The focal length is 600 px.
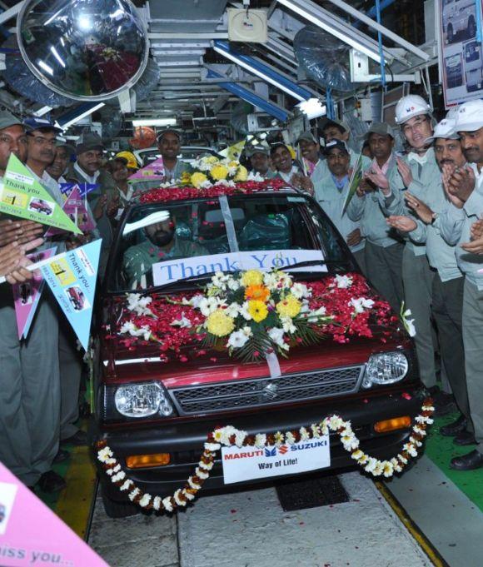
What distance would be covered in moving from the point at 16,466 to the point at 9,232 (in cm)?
160

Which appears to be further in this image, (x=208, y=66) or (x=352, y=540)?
(x=208, y=66)

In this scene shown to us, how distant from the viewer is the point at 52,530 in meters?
1.55

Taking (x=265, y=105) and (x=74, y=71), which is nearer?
(x=74, y=71)

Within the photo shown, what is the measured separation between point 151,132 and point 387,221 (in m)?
16.0

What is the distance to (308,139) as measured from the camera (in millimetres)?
8125

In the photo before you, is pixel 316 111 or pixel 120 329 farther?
pixel 316 111

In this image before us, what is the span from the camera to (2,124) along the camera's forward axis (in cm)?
354

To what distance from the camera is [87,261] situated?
2658mm

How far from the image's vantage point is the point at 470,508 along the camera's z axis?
333 centimetres

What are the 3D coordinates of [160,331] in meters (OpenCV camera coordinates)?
(-0.46, 0.27, 3.39)

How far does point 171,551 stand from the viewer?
3156 millimetres

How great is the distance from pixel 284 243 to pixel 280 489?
1704mm

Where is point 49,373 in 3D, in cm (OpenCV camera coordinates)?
(-122, 57, 382)

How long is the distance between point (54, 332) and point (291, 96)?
9.72 metres

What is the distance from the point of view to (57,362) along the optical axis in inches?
154

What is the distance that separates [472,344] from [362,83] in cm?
555

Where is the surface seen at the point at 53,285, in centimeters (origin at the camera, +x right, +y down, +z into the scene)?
(-82, 1, 261)

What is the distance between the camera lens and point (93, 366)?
3658 mm

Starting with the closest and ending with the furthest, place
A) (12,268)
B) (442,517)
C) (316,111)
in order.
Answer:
1. (12,268)
2. (442,517)
3. (316,111)

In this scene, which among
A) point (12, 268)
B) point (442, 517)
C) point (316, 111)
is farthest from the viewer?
point (316, 111)

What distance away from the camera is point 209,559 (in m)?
3.04

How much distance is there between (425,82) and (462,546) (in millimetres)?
5421
